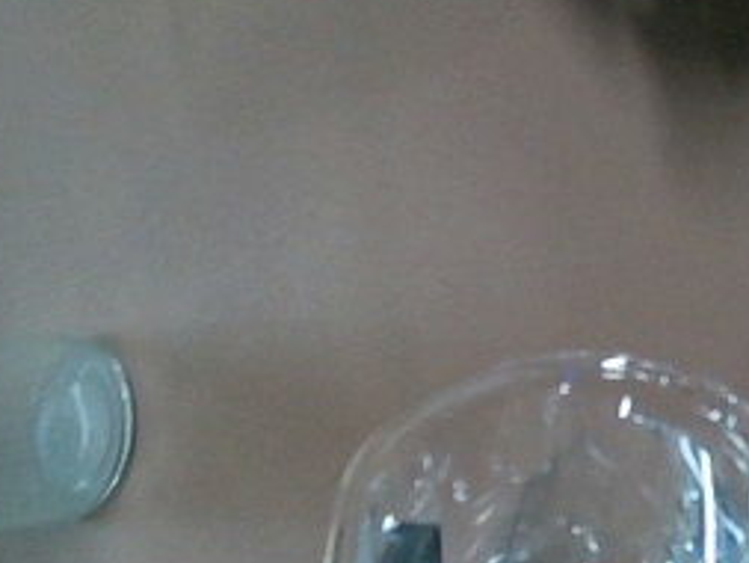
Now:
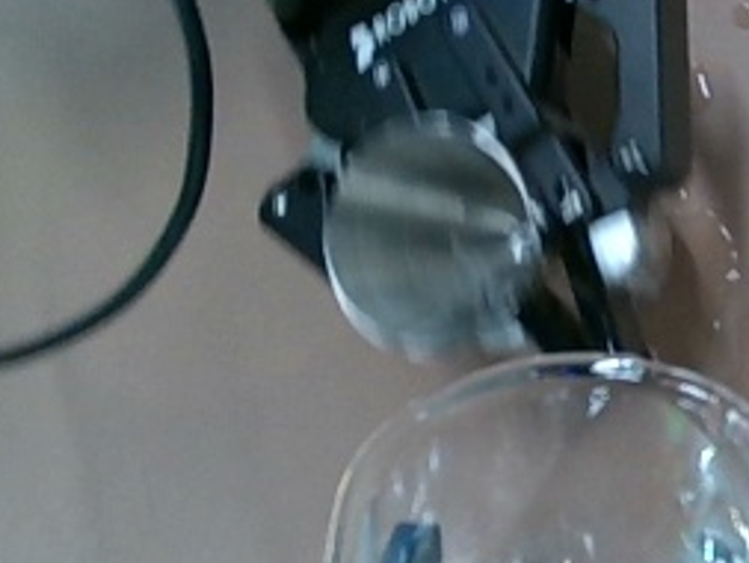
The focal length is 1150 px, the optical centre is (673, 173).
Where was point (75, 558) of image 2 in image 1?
[166, 214]
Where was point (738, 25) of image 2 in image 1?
out of view
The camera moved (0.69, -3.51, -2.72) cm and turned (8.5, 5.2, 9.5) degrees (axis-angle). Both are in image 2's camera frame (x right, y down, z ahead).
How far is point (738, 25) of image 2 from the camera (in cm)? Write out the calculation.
In image 1: out of view, so can't triangulate
Depth ~ 37.2 cm
